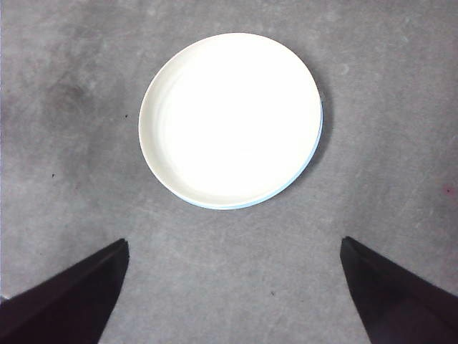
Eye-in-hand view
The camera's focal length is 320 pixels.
From the jaws, how far left or right is the white plate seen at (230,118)?
-> Left by 0.6 centimetres
By how much should the gripper move forward to bring its tips level with the white plate?
Options: 27.2 centimetres | 91.1 centimetres | 49.8 centimetres
-> 27.2 centimetres
